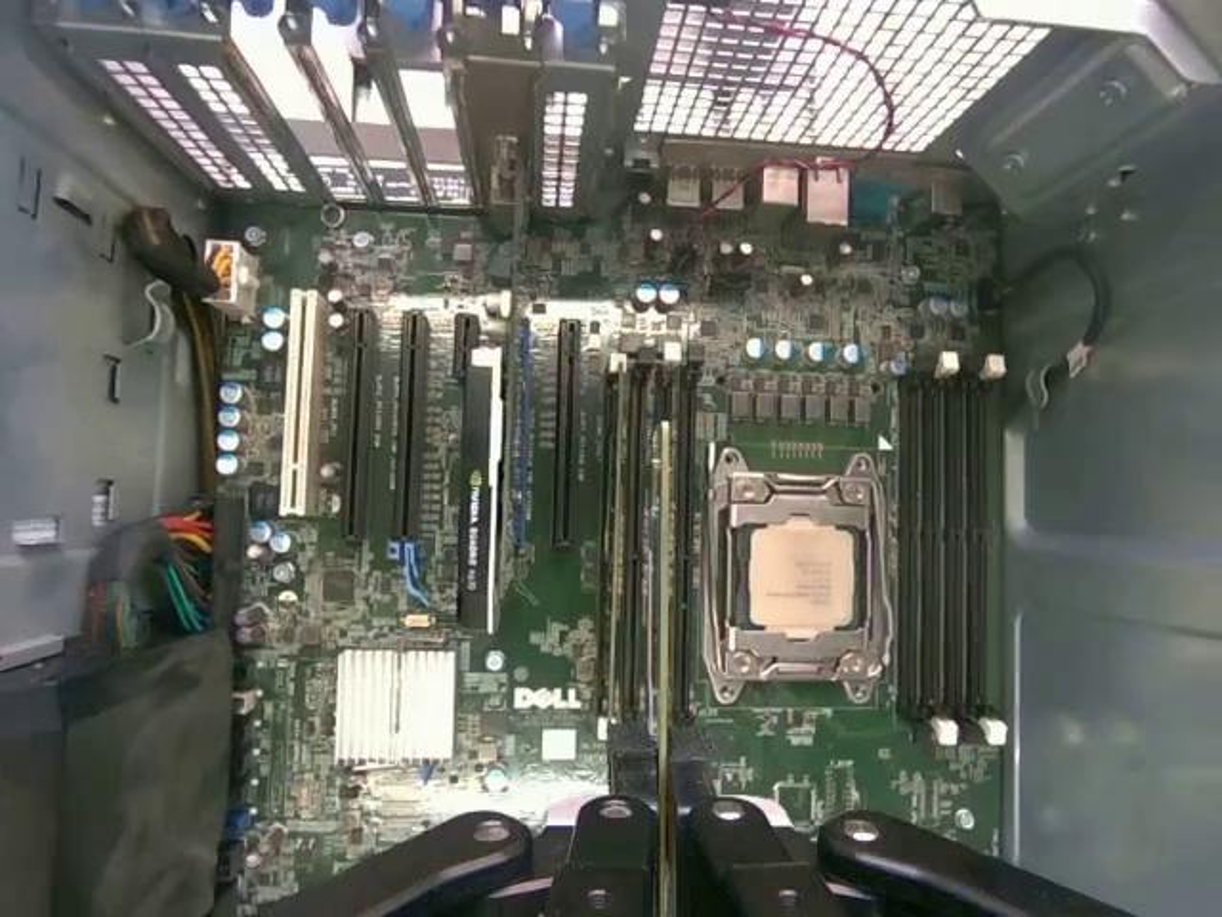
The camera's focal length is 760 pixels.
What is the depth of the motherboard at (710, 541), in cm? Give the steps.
Physical size ≈ 30.0 cm
Edges: (245, 557), (993, 532)
Size in pixels = √((993 - 245)² + (557 - 532)²) = 748 px
Depth = focal length · physical size / size in pixels = 760 · 30.0 / 748 = 30.5 cm
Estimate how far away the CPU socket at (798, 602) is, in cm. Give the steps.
Physical size ≈ 8.2 cm
Edges: (798, 476), (798, 681)
Size in pixels = 681 - 476 = 205 px
Depth = focal length · physical size / size in pixels = 760 · 8.2 / 205 = 30.4 cm
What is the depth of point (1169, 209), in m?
0.240
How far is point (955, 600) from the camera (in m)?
0.314
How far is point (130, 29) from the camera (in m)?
0.192
